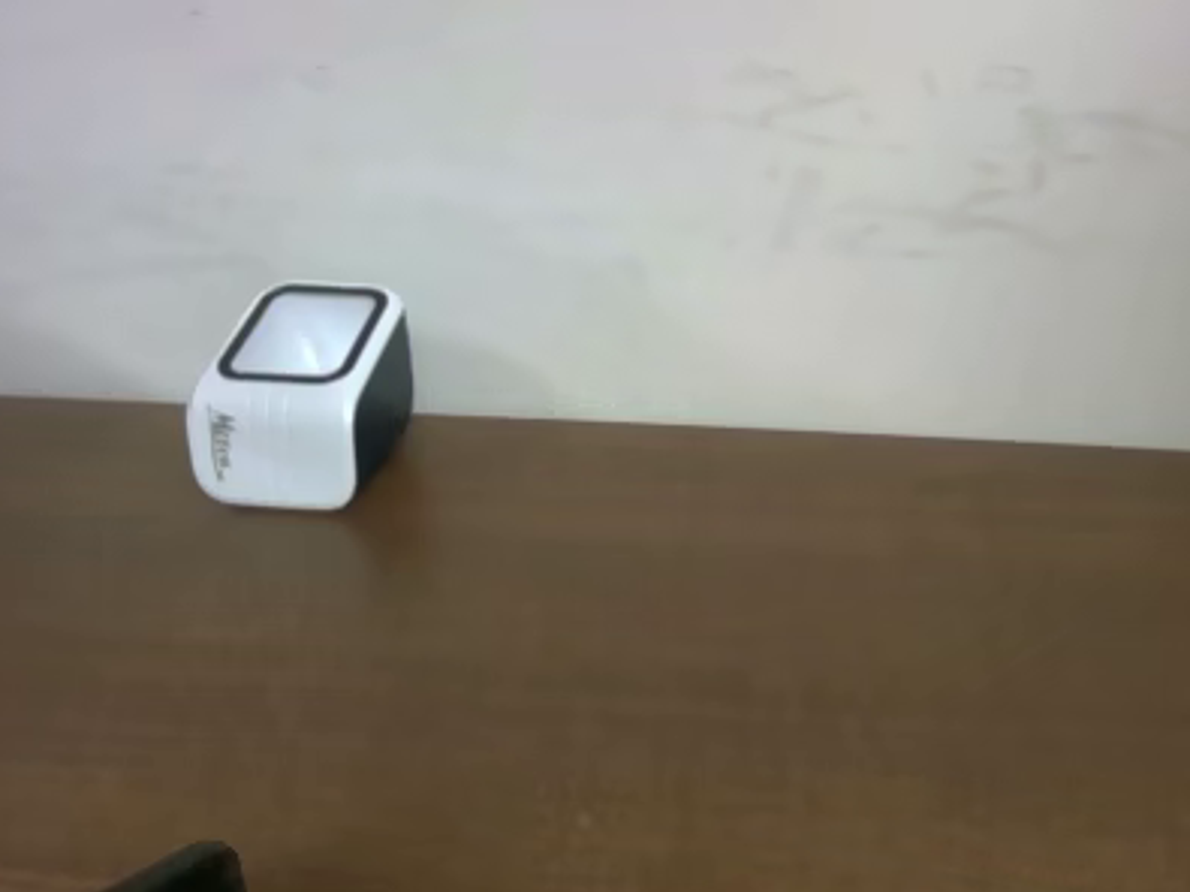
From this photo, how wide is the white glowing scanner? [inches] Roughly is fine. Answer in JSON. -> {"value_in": 5}
